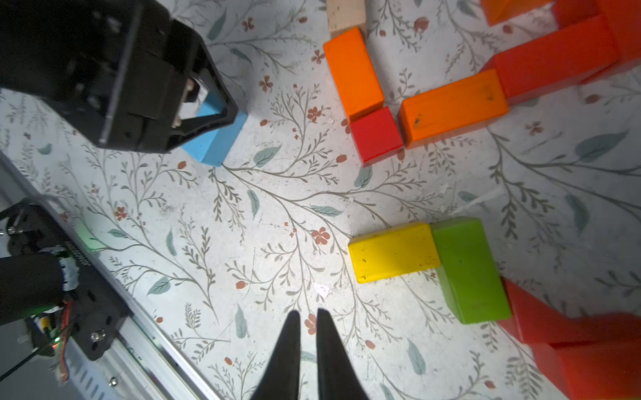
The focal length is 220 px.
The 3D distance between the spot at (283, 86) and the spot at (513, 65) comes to 17.3 cm.
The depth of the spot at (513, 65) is 14.5 cm.
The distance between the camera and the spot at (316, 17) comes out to 20.9 cm.
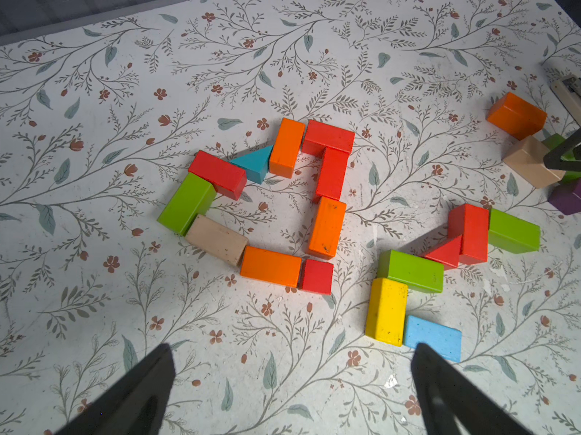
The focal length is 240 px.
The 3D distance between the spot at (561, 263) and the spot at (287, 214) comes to 35.2 cm.
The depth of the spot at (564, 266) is 30.6 cm.
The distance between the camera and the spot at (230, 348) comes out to 25.2 cm.
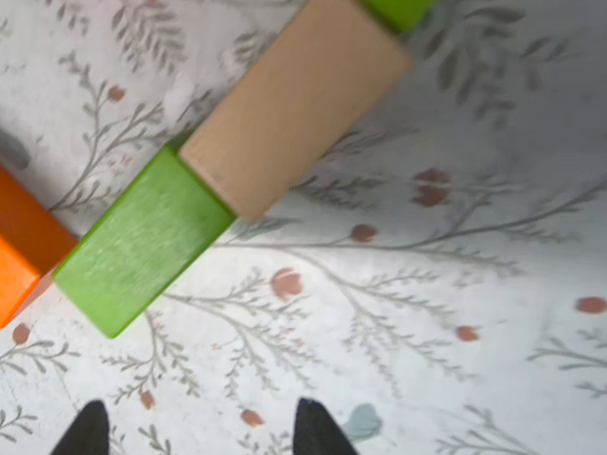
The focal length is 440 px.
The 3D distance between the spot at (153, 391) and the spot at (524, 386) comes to 13.6 cm.
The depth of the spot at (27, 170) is 15.2 cm.
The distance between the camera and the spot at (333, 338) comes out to 17.1 cm.
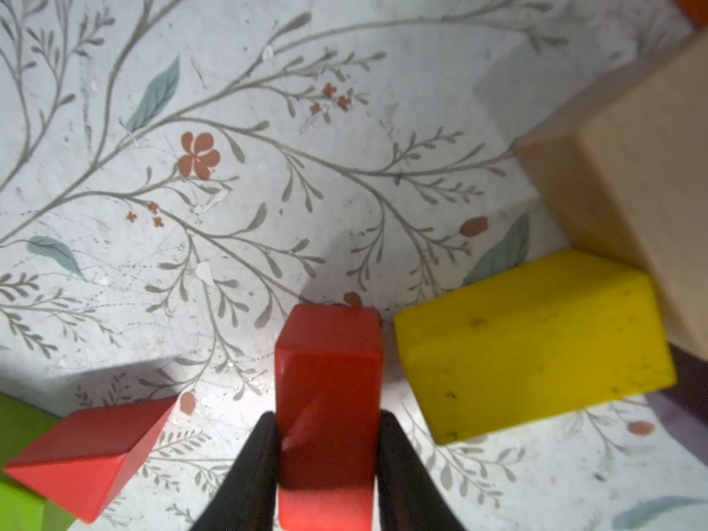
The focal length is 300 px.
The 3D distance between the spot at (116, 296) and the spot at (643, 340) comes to 16.8 cm.
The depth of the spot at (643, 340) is 7.6 cm.
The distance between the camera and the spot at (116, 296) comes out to 11.3 cm.
